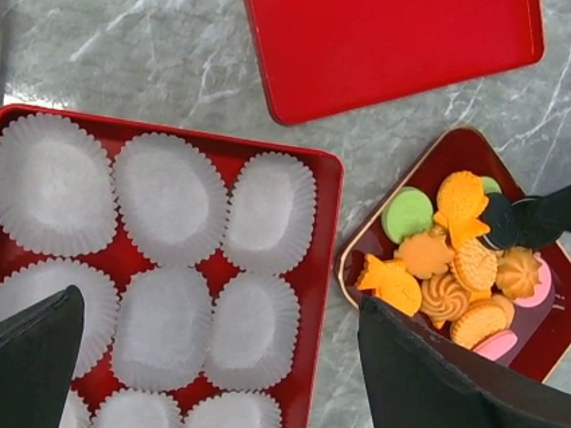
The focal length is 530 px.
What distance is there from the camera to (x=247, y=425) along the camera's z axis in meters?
0.36

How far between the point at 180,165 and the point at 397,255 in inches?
7.28

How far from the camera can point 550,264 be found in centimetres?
49.5

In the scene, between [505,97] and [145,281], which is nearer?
[145,281]

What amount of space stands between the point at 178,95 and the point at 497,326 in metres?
0.31

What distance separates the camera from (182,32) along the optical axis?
0.34m

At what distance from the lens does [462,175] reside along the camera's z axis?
42.3cm

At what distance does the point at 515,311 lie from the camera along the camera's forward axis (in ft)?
1.56

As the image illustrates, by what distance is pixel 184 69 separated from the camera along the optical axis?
34.4 cm

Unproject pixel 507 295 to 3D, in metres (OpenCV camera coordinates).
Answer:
(0.183, 0.068, 0.448)

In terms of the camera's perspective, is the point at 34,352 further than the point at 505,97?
No

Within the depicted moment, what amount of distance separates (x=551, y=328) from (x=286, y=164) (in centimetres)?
31.8

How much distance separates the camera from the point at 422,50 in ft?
1.37

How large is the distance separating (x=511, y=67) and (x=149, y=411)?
388 mm

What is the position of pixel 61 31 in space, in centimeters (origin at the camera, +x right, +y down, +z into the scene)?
(-13.5, -11.0, 31.1)

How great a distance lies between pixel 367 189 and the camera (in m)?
0.41

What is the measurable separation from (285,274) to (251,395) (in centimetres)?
8.7

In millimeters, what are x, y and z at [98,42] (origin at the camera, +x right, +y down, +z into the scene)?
(-115, -106, 321)

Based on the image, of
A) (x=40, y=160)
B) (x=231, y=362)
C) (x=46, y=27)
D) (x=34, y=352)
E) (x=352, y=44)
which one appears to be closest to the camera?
(x=34, y=352)

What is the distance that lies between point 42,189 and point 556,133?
0.43 meters

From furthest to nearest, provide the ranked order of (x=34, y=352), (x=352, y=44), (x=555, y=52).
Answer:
1. (x=555, y=52)
2. (x=352, y=44)
3. (x=34, y=352)

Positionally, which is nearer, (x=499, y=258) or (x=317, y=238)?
(x=317, y=238)

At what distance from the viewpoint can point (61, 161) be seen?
0.29 meters
